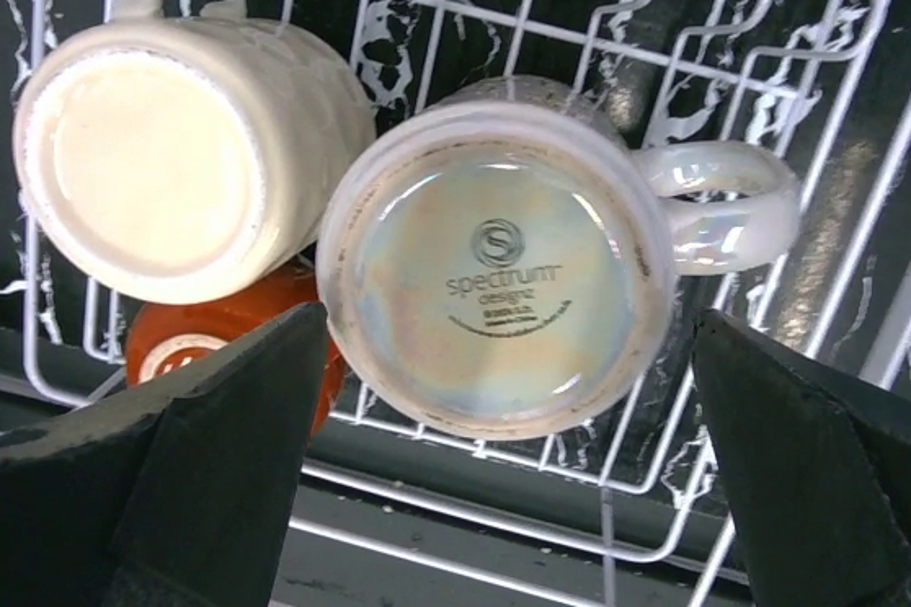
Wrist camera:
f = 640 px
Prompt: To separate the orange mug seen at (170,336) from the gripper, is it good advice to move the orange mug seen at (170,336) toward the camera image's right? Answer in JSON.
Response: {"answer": "no"}

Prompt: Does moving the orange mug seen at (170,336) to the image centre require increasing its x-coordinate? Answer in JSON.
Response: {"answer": "yes"}

